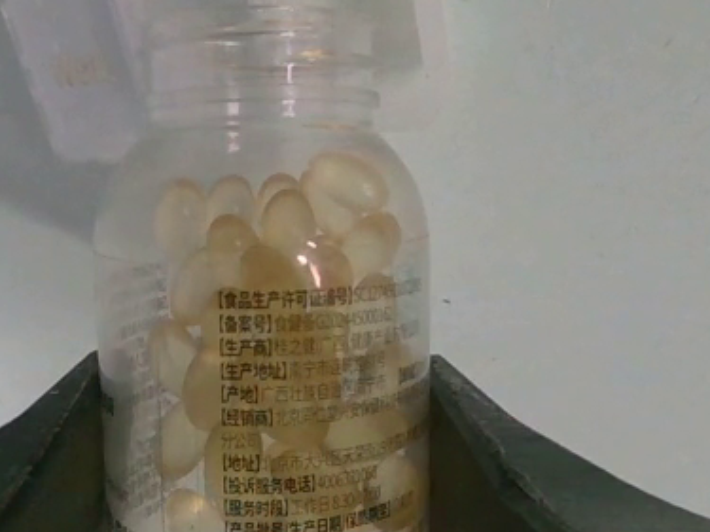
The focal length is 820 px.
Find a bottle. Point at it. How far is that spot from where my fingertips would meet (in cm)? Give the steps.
Where the fingertips would meet: pixel (277, 370), depth ~ 14.9 cm
Bottle: pixel (260, 222), depth ~ 10.6 cm
Forward = object depth - fingertip depth = 10.6 - 14.9 = -4.3 cm
Right of the fingertips ~ -0.2 cm
Down from the fingertips ~ -2.5 cm
Straight-line distance = sqrt(forward**2 + right**2 + down**2) = sqrt((-4.3)**2 + (-0.2)**2 + (-2.5)**2) = 5.0 cm
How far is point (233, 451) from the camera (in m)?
0.11
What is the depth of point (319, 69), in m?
0.11
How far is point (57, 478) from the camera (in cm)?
9.7
